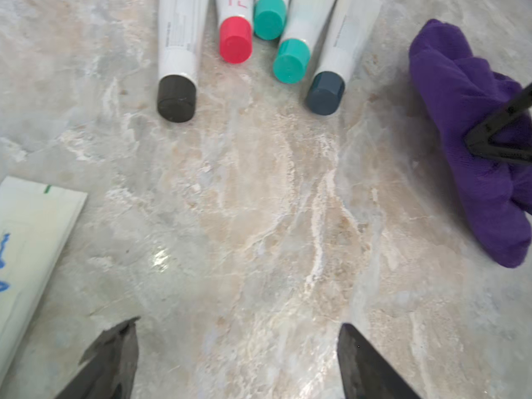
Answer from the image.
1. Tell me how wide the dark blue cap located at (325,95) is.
approximately 1.0 inches
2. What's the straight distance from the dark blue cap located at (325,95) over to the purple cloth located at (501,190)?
approximately 5.3 inches
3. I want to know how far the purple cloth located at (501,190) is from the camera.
approximately 7.7 inches
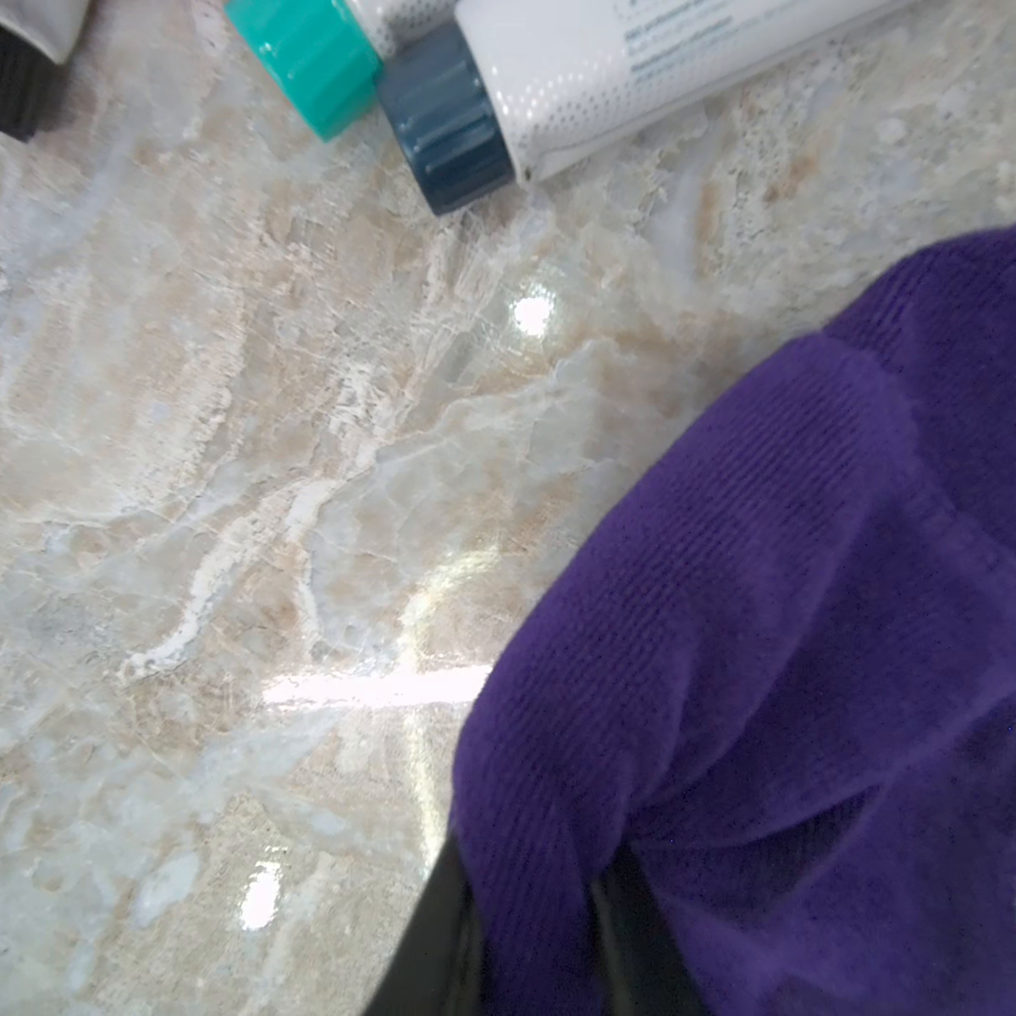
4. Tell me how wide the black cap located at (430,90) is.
approximately 0.7 inches
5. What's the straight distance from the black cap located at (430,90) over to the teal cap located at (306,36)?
approximately 1.0 inches
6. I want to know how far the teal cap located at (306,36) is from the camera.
approximately 4.3 inches
